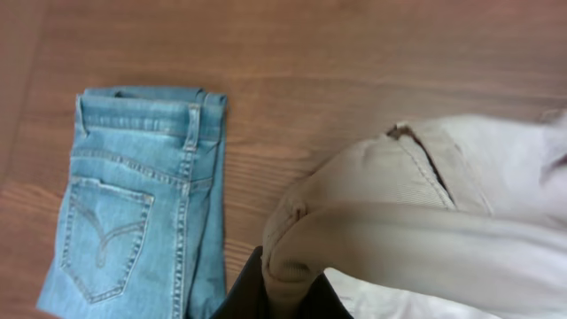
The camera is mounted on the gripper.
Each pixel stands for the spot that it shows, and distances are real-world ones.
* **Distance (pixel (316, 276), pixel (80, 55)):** 52.8cm
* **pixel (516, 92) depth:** 29.2cm
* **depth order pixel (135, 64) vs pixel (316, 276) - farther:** pixel (135, 64)
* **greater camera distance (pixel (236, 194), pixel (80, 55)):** pixel (80, 55)
